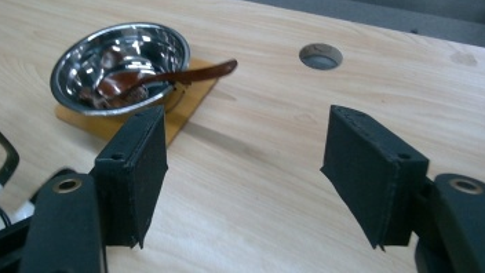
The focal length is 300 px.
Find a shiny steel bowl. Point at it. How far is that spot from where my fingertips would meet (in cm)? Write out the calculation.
Where the fingertips would meet: pixel (244, 130), depth ≈ 11.2 cm
Shiny steel bowl: pixel (135, 47), depth ≈ 33.8 cm
Forward = object depth - fingertip depth = 33.8 - 11.2 = 22.6 cm
Right of the fingertips ≈ -10.4 cm
Down from the fingertips ≈ -7.7 cm
Distance = √(forward² + right² + down²) = √(22.6² + (-10.4)² + (-7.7)²) = 26.0 cm
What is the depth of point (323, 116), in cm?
29.3
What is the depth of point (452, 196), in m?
0.061
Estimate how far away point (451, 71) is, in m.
0.322
